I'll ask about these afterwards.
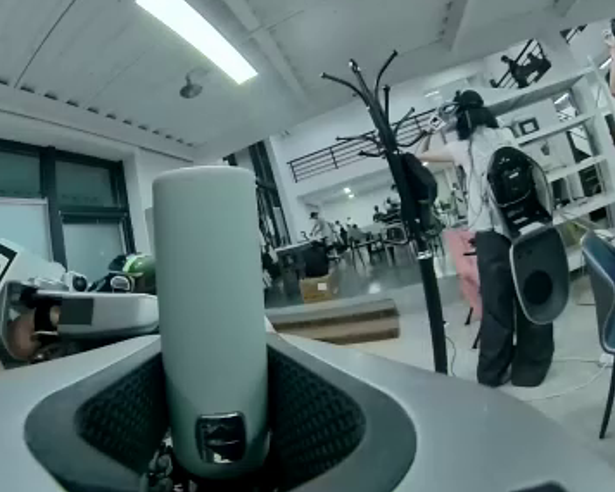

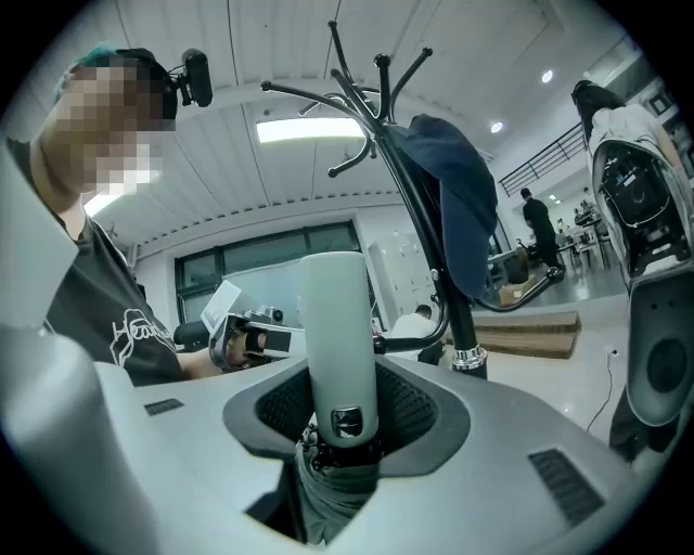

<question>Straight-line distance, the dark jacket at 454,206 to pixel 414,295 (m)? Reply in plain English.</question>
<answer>About 2.47 meters.</answer>
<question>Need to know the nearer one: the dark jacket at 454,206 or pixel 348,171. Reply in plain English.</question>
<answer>It's the dark jacket at 454,206.</answer>
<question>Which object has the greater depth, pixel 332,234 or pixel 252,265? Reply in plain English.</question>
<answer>Pixel 332,234, I'd say.</answer>
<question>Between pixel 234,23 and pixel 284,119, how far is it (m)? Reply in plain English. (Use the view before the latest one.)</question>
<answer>Straight line: 1.78 meters.</answer>
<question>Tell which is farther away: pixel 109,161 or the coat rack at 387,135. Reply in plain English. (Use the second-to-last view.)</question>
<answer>It's pixel 109,161.</answer>
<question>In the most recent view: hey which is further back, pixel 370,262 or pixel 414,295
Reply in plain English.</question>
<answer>That's pixel 370,262.</answer>
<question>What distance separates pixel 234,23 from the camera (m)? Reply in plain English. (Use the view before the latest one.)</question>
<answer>1.54 meters, roughly.</answer>
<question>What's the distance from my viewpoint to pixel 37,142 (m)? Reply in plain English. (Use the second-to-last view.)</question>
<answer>I'd say 1.45 meters.</answer>
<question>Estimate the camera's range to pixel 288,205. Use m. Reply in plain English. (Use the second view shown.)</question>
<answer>Pixel 288,205 sits about 2.58 meters away.</answer>
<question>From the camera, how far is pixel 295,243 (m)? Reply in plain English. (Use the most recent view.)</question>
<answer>Pixel 295,243 sits about 3.00 meters away.</answer>
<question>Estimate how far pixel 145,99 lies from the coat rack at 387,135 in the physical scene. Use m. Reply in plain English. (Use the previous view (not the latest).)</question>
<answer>They're about 2.43 meters apart.</answer>
